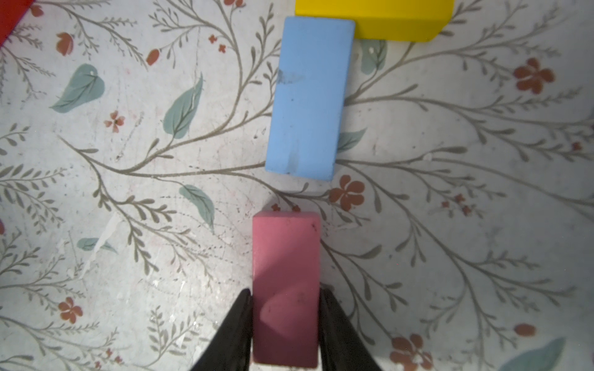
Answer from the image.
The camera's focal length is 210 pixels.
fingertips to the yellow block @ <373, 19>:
11.7 centimeters
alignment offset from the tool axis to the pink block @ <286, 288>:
0.1 centimeters to the left and 1.2 centimeters up
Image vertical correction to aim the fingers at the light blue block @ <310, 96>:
up
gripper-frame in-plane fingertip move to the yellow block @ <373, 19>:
3.3 centimeters to the right and 10.5 centimeters up
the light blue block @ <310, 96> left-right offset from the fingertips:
0.8 centimeters to the right
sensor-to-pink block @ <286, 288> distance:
8.7 centimeters
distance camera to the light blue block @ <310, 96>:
8.5 centimeters
